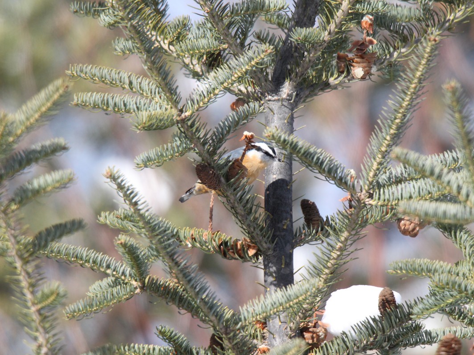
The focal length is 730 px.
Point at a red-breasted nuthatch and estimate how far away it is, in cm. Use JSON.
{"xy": [250, 164], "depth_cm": 87.1}
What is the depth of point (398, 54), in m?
0.830
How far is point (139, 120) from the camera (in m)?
0.656
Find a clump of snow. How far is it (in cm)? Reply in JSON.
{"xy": [352, 307], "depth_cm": 75.9}
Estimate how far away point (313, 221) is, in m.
0.822
